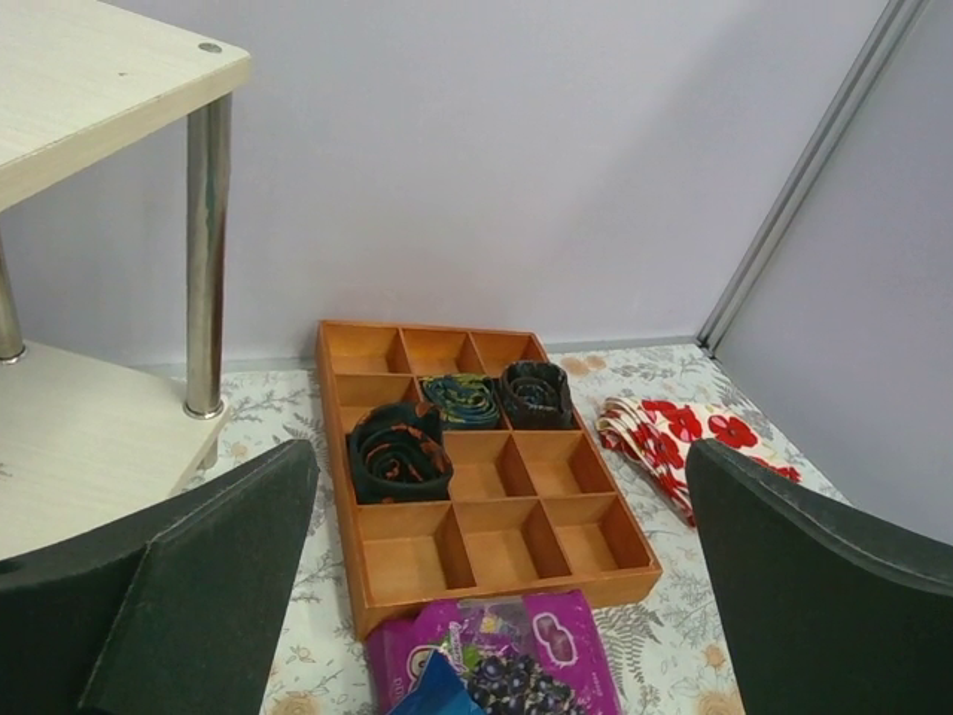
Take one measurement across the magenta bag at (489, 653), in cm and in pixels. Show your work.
True span ≈ 16.8 cm
Edge pixels: (368, 653), (603, 653)
Span in the image = 603 - 368 = 235 px
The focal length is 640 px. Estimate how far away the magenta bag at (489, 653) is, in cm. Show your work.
Depth = focal length · true span / span in the image = 640 · 16.8 / 235 = 45.8 cm
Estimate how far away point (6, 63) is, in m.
0.28
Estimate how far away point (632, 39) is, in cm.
64.9
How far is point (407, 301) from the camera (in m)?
0.74
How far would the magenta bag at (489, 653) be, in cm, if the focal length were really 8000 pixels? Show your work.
Depth = focal length · true span / span in the image = 8000 · 16.8 / 235 = 571.9 cm
